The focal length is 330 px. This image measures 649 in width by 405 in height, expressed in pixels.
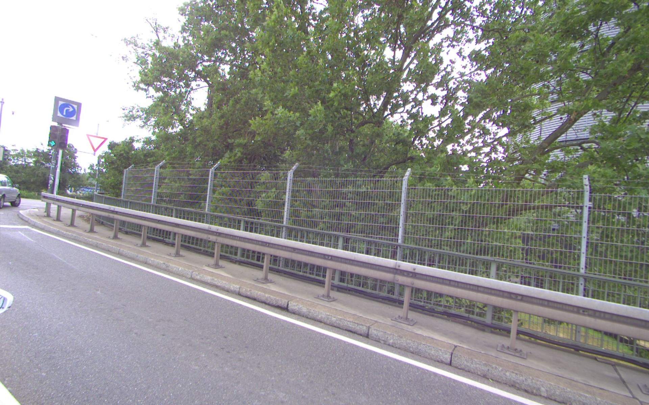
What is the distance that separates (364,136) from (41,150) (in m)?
49.4

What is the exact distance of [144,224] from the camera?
8020 mm

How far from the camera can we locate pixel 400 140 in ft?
22.9

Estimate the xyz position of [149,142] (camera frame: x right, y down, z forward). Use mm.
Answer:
(-9684, -3630, 18297)

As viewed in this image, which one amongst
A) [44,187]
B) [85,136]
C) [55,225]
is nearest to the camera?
[55,225]

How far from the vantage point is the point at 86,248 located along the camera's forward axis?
306 inches

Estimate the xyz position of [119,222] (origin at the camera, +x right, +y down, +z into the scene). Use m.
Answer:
(-5.55, 0.29, 8.98)

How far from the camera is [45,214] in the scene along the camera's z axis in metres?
13.0

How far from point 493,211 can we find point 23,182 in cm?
5406

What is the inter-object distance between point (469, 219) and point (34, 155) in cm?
5319

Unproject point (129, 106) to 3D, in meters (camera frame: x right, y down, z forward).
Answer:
(-11.51, -5.91, 19.53)

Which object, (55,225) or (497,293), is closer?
(497,293)

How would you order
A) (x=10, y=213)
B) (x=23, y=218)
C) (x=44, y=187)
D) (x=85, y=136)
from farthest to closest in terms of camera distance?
(x=44, y=187)
(x=85, y=136)
(x=10, y=213)
(x=23, y=218)

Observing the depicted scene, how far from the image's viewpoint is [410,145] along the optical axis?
7.75 metres

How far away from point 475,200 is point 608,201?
2.43 m

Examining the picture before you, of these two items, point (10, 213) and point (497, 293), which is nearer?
point (497, 293)

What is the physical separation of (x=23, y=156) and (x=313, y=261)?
57960 mm

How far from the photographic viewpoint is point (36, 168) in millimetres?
41590

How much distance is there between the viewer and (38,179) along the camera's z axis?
4052cm

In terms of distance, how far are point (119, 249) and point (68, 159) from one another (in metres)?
45.3

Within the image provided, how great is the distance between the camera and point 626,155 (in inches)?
236

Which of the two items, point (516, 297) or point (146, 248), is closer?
point (516, 297)

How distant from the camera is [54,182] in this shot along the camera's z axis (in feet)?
135
